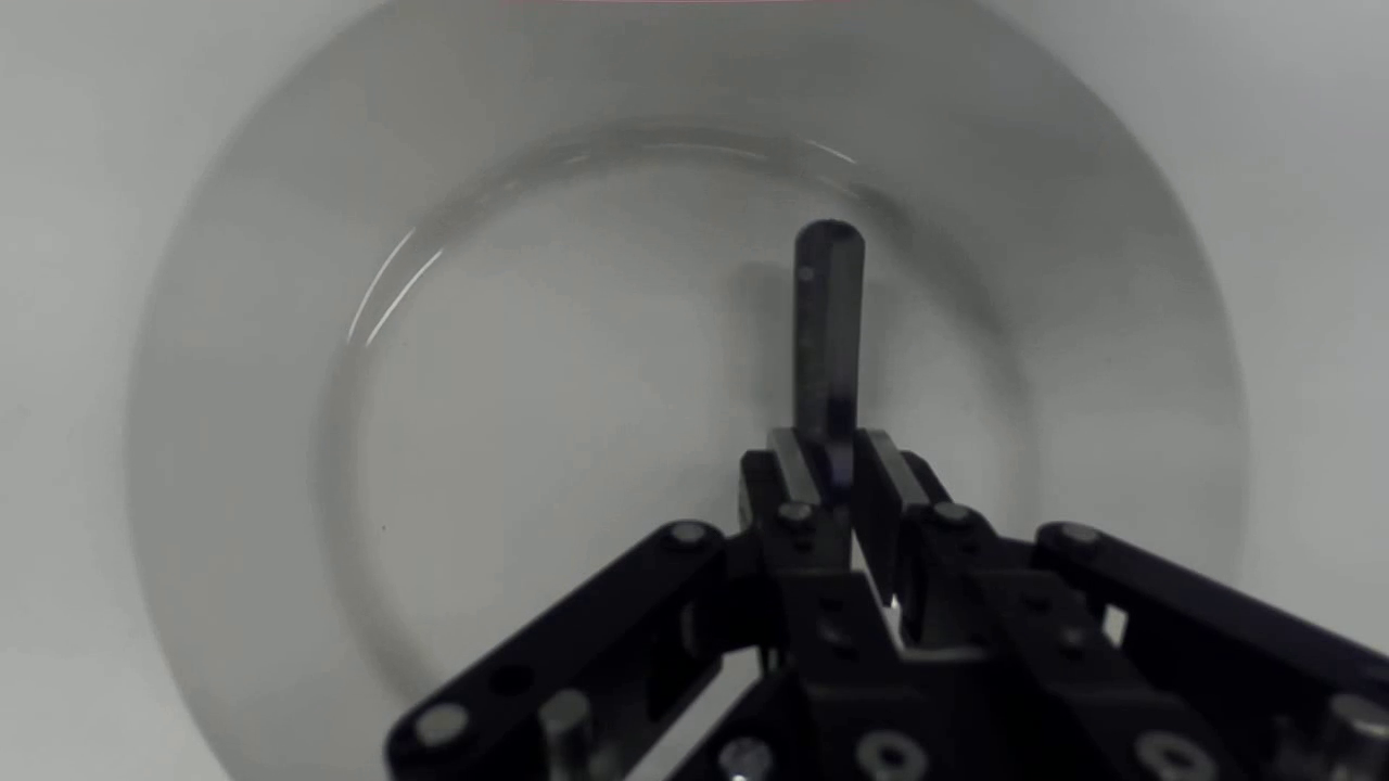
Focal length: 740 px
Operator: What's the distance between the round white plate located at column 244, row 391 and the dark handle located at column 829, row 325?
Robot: approximately 14 cm
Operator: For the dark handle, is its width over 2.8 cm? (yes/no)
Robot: no
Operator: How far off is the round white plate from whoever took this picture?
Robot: approximately 18 cm
